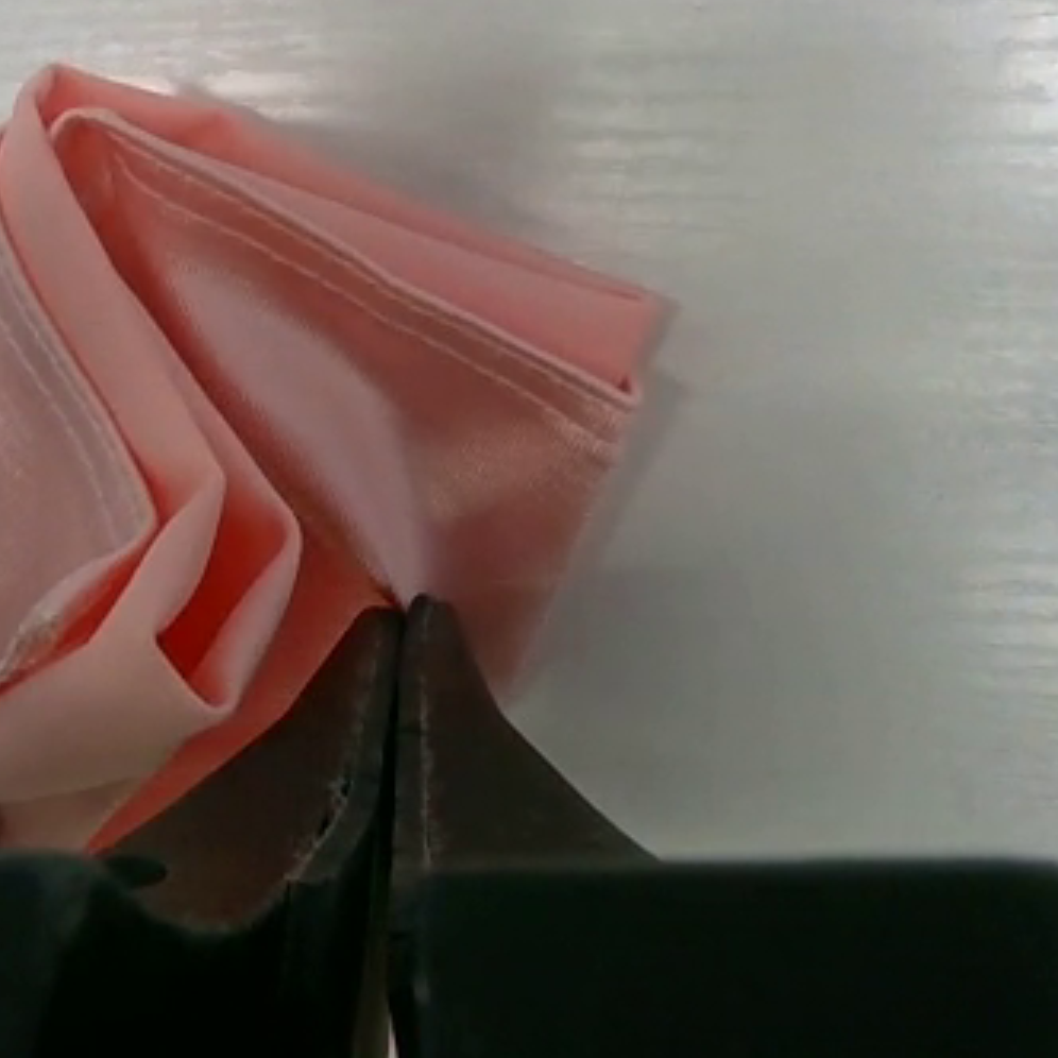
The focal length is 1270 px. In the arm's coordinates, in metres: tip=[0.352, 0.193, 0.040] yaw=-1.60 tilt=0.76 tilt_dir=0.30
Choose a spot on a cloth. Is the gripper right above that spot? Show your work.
Cloth: at (215, 399)
Where the gripper would land: (444, 607)
Gap right in the picture ~ -0.020 m
Gap up in the picture ~ 0.028 m
Picture right, in the arm's axes = (cos(yaw), sin(yaw)) = (cos(-1.60), sin(-1.60)) = (-0.029, -1.000)
Picture up, in the arm's axes = (-sin(yaw), cos(yaw)) = (1.000, -0.029)
Move = gap right * picture right + gap up * picture up = -0.020 * (-0.029, -1.000) + 0.028 * (1.000, -0.029) = (0.029, 0.019) m
New position = tip + move = (0.352, 0.193) + (0.029, 0.019) = (0.381, 0.212) m
Distance to move = sqrt(0.029**2 + 0.019**2) = 0.035 m
Lined up (within 0.02 m)? 0.035 >= 0.02, so no
